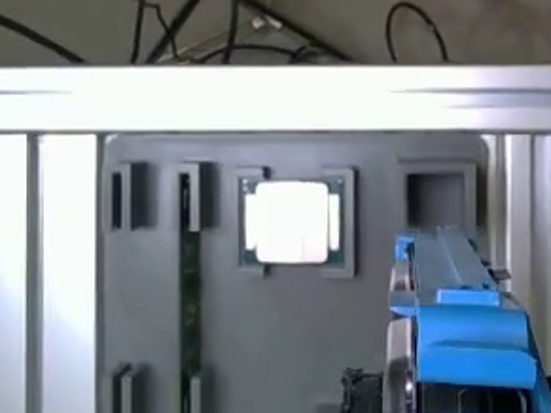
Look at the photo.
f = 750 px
Q: Can you tell me which is farther away, the point at 538,52 or the point at 525,362?
A: In terms of distance to the camera, between the point at 538,52 and the point at 525,362 the larger belongs to the point at 538,52.
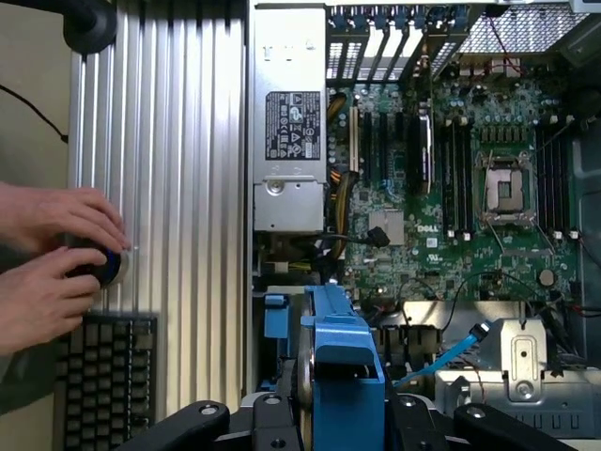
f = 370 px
Q: Can you tell me which is farther away, the point at 307,205 or the point at 21,434?
A: In terms of distance to the camera, between the point at 307,205 and the point at 21,434 the larger belongs to the point at 21,434.
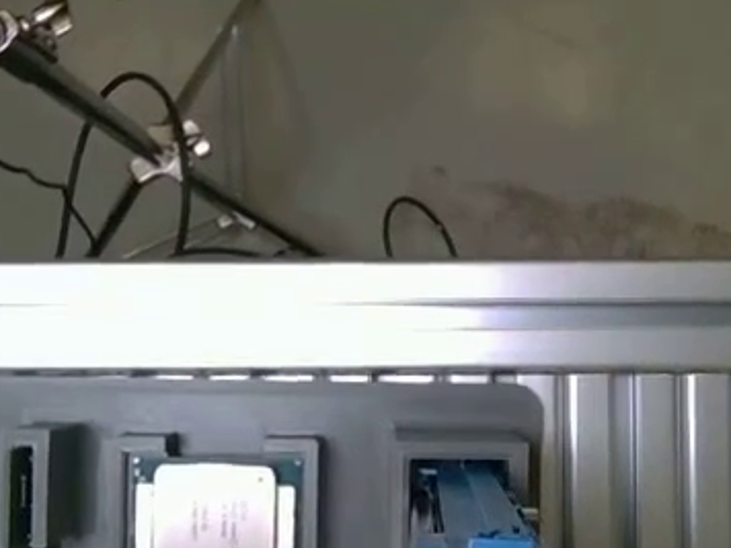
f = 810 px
Q: Can you tell me which is farther away, the point at 471,93 or the point at 122,333?
A: In terms of distance to the camera, between the point at 471,93 and the point at 122,333 the larger belongs to the point at 471,93.
